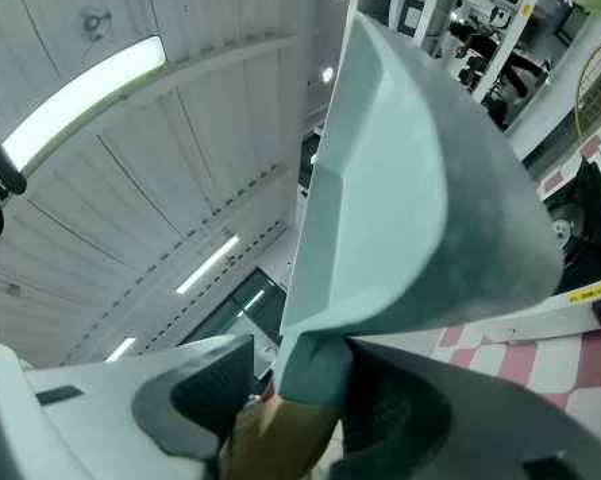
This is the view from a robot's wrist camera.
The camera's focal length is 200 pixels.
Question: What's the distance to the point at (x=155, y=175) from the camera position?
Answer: 166.4 centimeters

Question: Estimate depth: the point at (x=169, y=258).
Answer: 246.0 centimeters

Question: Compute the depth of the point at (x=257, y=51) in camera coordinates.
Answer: 144.9 centimeters

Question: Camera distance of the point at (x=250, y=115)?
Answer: 208.8 centimeters

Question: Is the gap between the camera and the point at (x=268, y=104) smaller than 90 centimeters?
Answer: no

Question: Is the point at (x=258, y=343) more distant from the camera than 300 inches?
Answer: no

